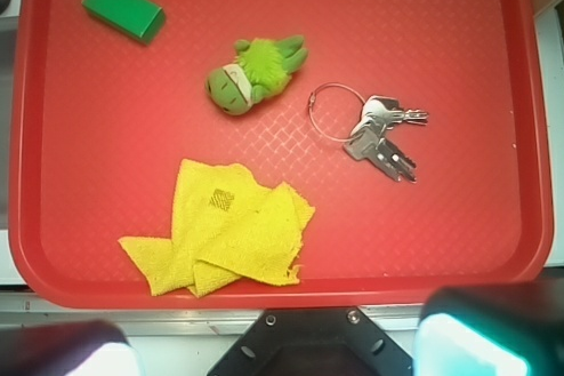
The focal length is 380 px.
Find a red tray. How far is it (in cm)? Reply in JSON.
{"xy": [280, 290], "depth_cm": 26.3}
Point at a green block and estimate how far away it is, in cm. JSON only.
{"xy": [121, 9], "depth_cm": 27.8}
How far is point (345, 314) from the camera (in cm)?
26.2
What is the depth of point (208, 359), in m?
0.275
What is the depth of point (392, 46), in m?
0.289
